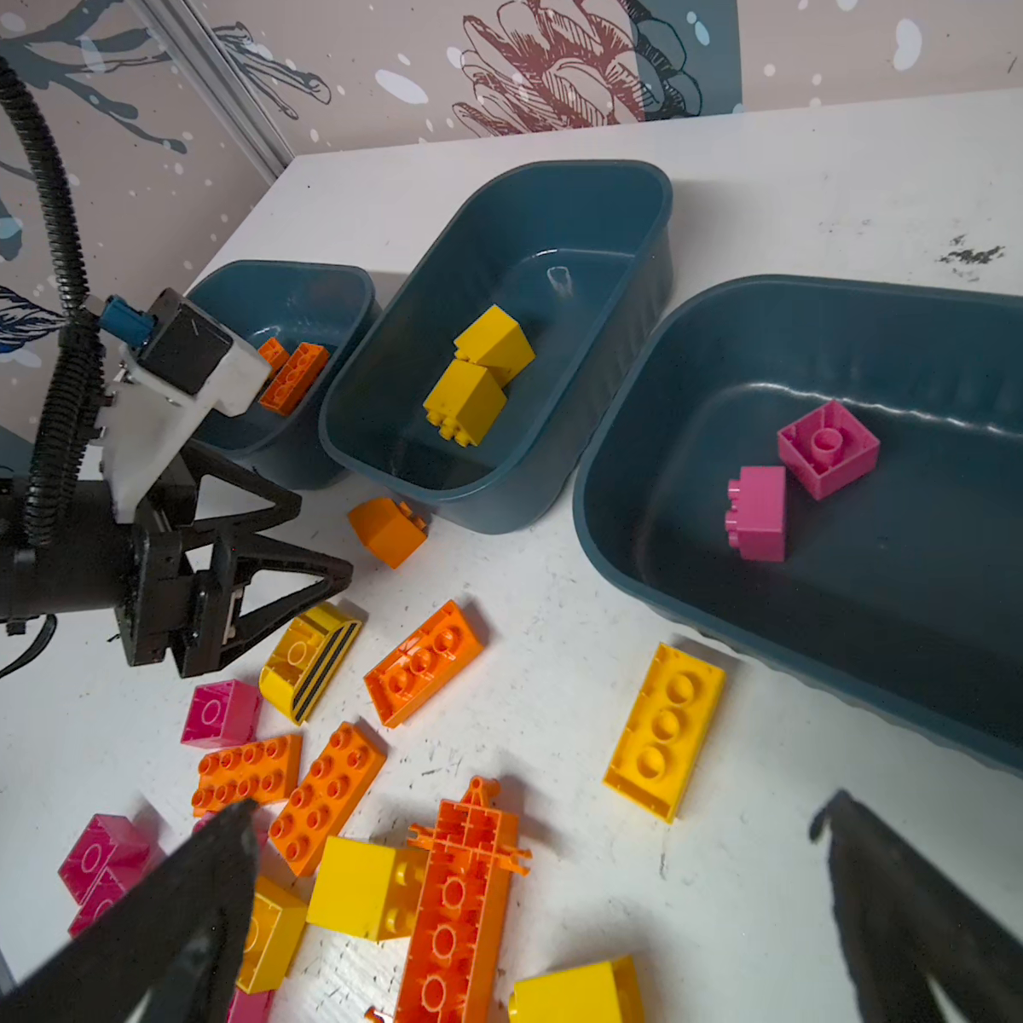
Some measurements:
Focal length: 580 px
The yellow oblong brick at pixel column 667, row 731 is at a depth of 25.2 cm.
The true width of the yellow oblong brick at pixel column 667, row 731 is 3.3 cm.
